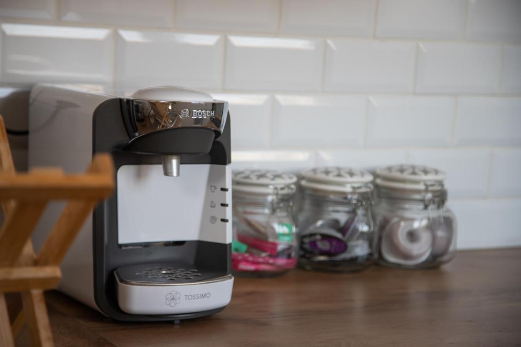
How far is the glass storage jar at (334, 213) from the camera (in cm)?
198.7
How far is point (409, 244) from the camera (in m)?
2.03
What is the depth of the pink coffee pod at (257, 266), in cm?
193.1
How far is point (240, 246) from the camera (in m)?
1.93
